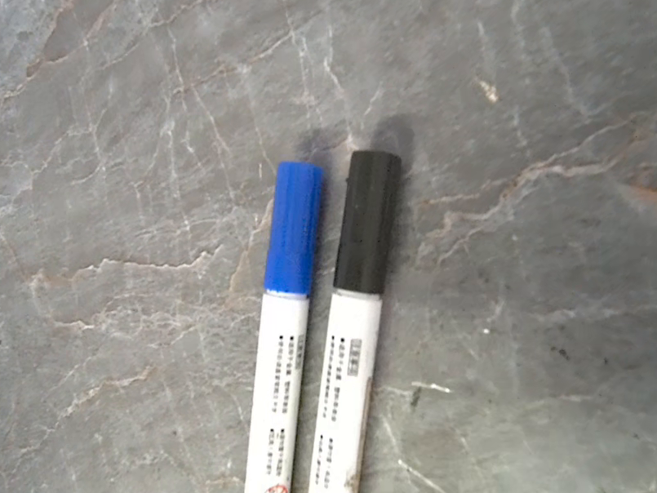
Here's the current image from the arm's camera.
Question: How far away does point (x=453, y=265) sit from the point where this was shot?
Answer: approximately 5.7 in

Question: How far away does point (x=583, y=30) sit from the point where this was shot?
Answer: approximately 5.3 in

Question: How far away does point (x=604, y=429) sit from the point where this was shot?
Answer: approximately 5.0 in

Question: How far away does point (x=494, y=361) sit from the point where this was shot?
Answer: approximately 5.4 in

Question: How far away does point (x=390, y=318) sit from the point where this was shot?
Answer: approximately 6.0 in

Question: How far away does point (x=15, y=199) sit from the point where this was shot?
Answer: approximately 9.2 in

